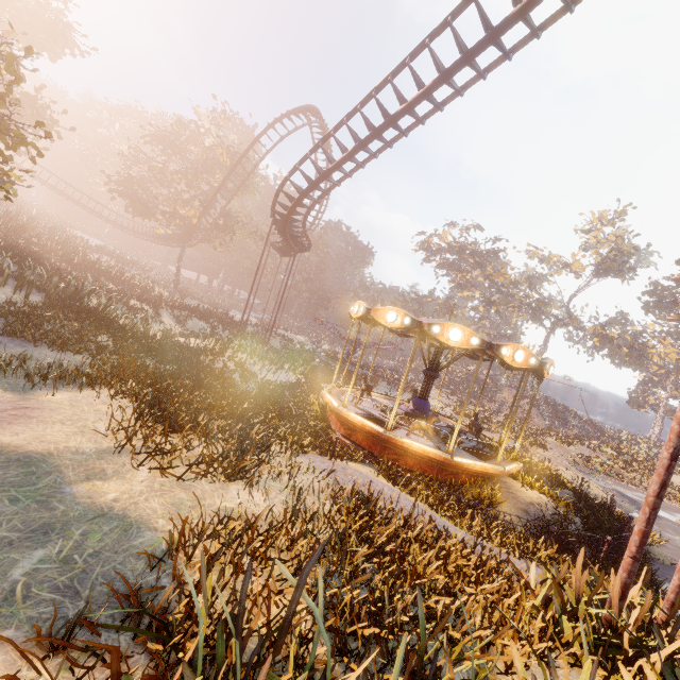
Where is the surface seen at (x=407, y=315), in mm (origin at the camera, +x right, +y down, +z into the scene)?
(2101, -777, 10586)

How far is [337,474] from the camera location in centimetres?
785

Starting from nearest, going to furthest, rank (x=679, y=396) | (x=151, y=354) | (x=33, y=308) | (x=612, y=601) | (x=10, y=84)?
(x=612, y=601) < (x=10, y=84) < (x=33, y=308) < (x=151, y=354) < (x=679, y=396)

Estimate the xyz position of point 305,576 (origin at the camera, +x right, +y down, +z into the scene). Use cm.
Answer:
(-25, 171, 246)

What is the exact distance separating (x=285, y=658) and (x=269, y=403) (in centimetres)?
1340

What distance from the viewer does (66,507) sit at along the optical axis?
3.66 metres

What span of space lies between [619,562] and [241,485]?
10.3 meters

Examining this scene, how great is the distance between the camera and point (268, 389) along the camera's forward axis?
17391mm

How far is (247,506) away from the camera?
4730 mm

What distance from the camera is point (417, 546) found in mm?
5086

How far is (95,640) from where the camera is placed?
2.51 meters

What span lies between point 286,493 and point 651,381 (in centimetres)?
8297

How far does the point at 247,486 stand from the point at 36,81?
11786cm

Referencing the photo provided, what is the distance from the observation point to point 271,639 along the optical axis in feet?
9.23

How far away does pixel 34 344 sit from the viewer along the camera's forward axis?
8172mm

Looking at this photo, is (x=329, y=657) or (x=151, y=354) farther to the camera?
(x=151, y=354)

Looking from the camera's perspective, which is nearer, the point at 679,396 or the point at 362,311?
the point at 362,311

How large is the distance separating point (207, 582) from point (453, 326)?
8.89 metres

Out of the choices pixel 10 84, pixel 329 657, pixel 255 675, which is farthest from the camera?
pixel 10 84

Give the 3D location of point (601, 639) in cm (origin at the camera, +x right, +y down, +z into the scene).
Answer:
(312, 357, 405)

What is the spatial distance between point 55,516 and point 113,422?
101 inches

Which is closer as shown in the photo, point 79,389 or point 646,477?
point 79,389

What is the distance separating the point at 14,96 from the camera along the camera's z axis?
64.5 ft
